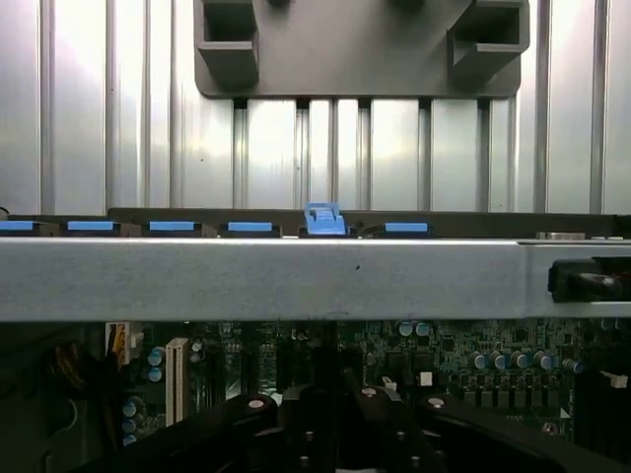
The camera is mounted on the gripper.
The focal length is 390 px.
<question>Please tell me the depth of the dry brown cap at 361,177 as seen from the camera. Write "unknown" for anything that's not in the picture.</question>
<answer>unknown</answer>
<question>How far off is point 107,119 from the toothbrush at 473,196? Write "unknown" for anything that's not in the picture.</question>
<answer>unknown</answer>
<question>Please report the distance between the lens and point 547,157.</question>
<answer>25.5 centimetres</answer>
<question>Depth difference? point 605,444 vs. the blue slot clips at 324,220. Write "unknown" for anything that's not in the picture.</question>
<answer>12.2 centimetres</answer>
